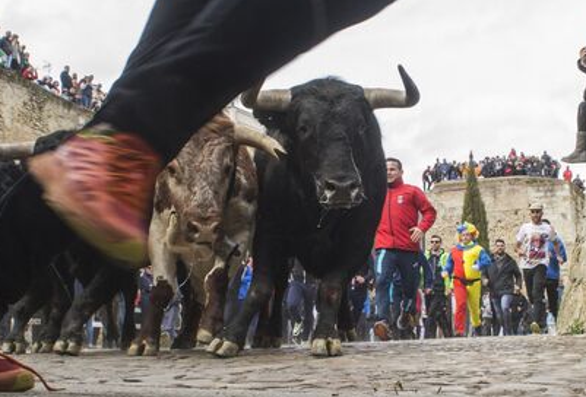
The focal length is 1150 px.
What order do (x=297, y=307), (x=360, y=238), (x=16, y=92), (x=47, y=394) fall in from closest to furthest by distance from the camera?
(x=47, y=394)
(x=360, y=238)
(x=297, y=307)
(x=16, y=92)

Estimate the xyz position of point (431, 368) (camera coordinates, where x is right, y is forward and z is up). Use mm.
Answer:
(633, 5262, -777)

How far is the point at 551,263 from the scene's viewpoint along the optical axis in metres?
15.6

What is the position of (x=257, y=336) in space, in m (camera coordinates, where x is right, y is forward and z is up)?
(-0.25, 8.24, -0.99)

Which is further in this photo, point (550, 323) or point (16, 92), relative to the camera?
point (16, 92)

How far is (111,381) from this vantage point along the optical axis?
4416mm

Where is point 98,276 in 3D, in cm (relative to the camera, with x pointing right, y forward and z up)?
(-141, 829, -57)

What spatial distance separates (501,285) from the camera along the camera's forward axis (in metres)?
17.4

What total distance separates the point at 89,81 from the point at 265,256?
125 ft

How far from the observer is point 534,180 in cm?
5888

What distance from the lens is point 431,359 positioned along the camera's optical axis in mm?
6011

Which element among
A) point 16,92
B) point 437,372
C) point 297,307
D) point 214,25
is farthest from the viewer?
point 16,92

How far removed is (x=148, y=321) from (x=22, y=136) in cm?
3226

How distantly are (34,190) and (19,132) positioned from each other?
1473 inches

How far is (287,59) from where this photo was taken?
81.5 inches

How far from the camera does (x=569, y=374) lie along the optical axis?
15.4ft

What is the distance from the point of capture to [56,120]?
4075 centimetres

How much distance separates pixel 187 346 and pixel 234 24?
6.77m

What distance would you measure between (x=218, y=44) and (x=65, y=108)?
4060 cm

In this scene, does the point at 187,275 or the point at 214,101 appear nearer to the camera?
the point at 214,101

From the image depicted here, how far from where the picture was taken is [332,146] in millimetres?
6990

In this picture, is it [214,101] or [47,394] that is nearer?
[214,101]

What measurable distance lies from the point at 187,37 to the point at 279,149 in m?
5.16
